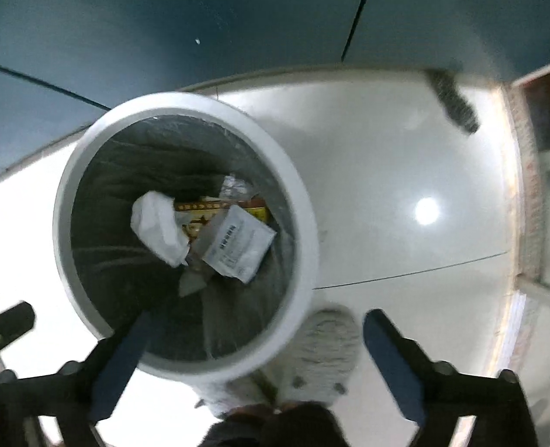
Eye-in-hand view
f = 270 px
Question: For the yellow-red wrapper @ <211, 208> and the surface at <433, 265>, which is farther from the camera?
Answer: Measured from the camera, the farther of the yellow-red wrapper @ <211, 208> and the surface at <433, 265> is the surface at <433, 265>.

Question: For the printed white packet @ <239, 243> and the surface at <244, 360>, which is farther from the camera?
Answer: Measured from the camera, the farther of the printed white packet @ <239, 243> and the surface at <244, 360> is the printed white packet @ <239, 243>.

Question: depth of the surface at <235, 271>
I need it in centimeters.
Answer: The surface at <235, 271> appears at a camera distance of 31.6 centimeters.

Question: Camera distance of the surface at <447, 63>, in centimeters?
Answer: The surface at <447, 63> appears at a camera distance of 30.6 centimeters.

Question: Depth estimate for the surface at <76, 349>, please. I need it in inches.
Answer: The surface at <76, 349> is at a depth of 17.6 inches.

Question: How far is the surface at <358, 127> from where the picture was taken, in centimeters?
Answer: The surface at <358, 127> is at a depth of 39.5 centimeters.

